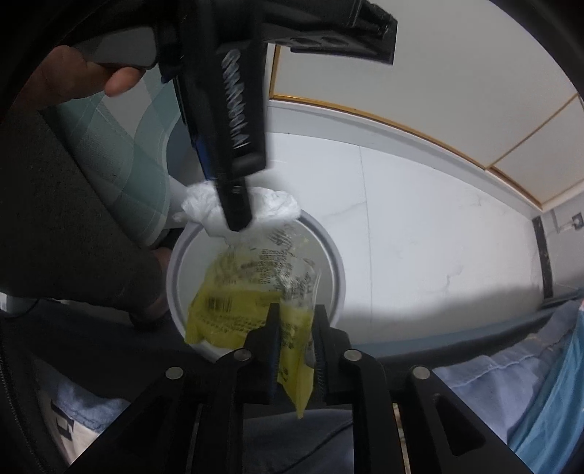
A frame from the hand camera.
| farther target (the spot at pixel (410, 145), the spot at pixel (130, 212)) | the spot at pixel (410, 145) |
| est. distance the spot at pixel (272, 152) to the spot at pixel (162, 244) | 38.3cm |
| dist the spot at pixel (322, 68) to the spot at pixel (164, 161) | 39.2cm |
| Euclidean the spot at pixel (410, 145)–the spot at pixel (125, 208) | 73.7cm |
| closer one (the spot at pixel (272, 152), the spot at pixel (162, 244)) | the spot at pixel (162, 244) |
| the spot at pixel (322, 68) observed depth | 37.9cm |
